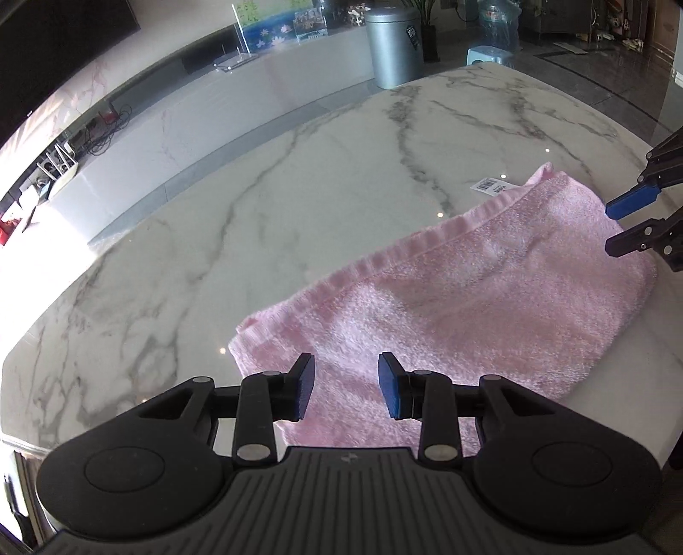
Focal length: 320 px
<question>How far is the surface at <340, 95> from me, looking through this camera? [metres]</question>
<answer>Roughly 1.349 metres from the viewpoint.</answer>
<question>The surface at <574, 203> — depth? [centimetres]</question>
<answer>Around 23.4 centimetres.</answer>
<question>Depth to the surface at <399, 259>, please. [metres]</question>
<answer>Depth: 0.230 metres.</answer>
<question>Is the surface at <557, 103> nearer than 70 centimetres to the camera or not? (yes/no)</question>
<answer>Yes</answer>
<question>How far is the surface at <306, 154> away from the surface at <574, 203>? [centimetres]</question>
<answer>That's roughly 31.7 centimetres.</answer>
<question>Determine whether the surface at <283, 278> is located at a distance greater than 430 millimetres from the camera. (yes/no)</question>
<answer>No</answer>
